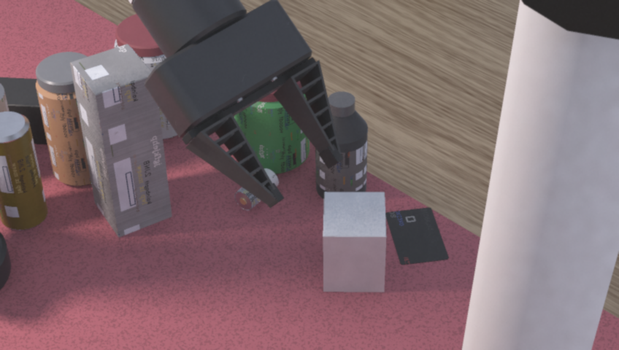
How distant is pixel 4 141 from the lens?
1.230 meters

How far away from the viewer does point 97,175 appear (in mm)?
1290

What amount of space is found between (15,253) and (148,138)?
0.201 m

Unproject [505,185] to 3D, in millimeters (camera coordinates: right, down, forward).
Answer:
(106, 6, 634)

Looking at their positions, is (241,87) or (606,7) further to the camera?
(241,87)

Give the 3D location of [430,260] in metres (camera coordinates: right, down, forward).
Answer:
(0.131, 0.093, 1.269)

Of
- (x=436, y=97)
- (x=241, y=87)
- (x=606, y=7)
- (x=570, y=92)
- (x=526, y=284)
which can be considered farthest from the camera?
(x=436, y=97)

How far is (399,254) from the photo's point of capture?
1.277m

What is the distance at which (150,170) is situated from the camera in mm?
1274

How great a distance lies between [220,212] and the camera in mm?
1335

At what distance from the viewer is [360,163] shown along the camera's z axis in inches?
51.80

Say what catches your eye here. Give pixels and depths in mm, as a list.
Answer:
- can (20, 175): 1263 mm
- box (122, 139): 1228 mm

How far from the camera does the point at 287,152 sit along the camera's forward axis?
1.362 meters

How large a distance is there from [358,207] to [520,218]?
587 mm

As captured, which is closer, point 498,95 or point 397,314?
point 397,314

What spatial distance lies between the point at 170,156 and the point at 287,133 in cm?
16.0

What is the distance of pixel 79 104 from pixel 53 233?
0.160 metres

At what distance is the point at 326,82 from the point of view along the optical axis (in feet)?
8.421
